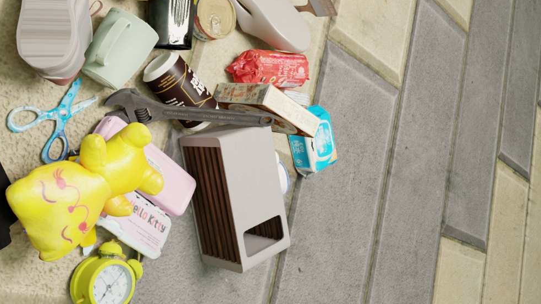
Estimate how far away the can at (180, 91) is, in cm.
84.0
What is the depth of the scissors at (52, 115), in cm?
73.3
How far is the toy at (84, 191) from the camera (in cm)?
66.9
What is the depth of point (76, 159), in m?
0.74
